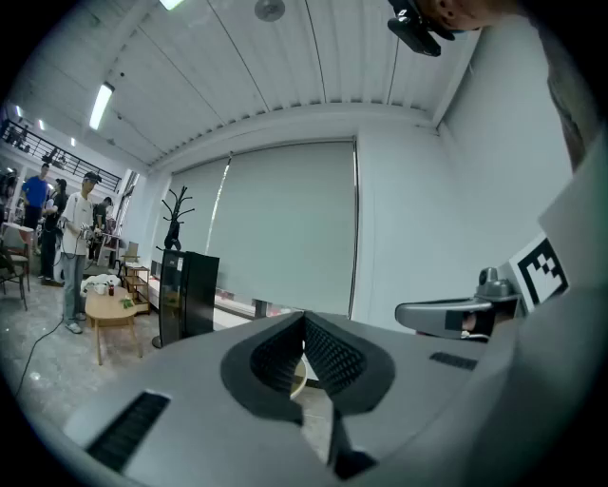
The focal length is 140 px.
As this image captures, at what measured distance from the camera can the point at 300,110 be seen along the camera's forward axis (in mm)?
1339

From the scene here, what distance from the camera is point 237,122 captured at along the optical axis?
1572 mm

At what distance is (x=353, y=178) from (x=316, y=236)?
731 mm

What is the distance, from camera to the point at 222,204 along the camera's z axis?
170.2 cm

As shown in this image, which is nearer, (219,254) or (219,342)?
(219,342)

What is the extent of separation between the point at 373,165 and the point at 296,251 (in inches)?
42.66

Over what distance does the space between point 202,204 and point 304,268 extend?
1.759 m

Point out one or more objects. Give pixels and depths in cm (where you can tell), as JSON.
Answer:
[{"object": "black cabinet", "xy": [185, 290], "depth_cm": 93.4}, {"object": "low wooden table", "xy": [112, 309]}]

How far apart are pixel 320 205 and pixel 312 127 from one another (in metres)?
1.008

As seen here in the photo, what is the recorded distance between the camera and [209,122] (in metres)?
1.515

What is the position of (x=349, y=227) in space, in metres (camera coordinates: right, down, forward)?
(0.416, -0.140, 1.310)

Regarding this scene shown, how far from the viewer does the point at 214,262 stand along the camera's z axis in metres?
1.248

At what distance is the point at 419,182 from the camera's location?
102.8cm

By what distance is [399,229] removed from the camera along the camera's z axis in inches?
40.02

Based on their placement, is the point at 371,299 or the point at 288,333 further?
the point at 371,299

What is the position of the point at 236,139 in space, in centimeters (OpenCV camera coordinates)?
(-97.4, -146.6, 165.7)

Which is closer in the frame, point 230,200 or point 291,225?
point 291,225

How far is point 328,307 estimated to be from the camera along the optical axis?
122.5 cm
